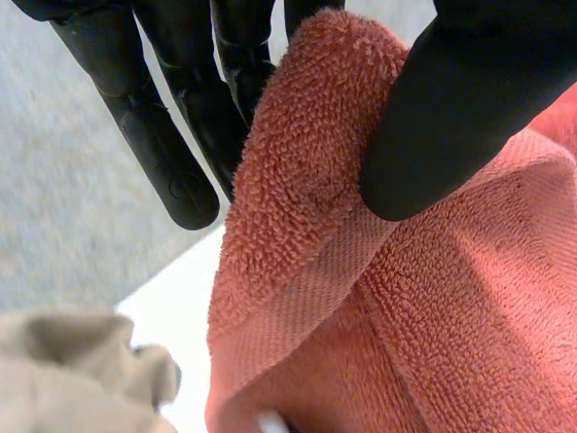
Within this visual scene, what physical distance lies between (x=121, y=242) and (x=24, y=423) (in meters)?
0.45

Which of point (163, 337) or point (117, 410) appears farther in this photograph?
point (163, 337)

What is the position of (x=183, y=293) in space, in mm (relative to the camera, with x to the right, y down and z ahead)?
(-140, 103, 543)

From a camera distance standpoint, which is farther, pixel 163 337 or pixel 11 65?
pixel 11 65

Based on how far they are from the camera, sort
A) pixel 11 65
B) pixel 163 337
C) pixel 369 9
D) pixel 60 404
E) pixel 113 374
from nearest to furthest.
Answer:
pixel 60 404 < pixel 113 374 < pixel 163 337 < pixel 11 65 < pixel 369 9

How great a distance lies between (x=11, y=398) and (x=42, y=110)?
477 millimetres

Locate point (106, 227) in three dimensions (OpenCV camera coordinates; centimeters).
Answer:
(-28.4, 1.8, 63.7)

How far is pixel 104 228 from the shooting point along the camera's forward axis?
0.64m

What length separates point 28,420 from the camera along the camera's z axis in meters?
0.23

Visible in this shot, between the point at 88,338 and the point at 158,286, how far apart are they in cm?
28.1

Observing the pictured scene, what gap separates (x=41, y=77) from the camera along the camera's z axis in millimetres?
578

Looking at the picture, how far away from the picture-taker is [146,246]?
666mm

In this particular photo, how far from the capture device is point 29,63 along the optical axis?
0.57 m

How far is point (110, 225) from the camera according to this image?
639 mm

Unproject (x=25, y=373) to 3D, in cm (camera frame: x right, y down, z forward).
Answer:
(-15.3, 9.2, 23.7)

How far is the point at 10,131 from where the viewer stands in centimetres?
57.0

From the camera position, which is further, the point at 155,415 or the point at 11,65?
the point at 11,65

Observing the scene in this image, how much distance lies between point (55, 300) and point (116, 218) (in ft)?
0.50

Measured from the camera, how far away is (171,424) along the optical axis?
0.835ft

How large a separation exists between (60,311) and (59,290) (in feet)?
1.07

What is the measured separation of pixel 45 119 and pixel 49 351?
1.288ft

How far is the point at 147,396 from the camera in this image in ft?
1.05

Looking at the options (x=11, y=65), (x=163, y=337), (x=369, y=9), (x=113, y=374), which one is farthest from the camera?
(x=369, y=9)
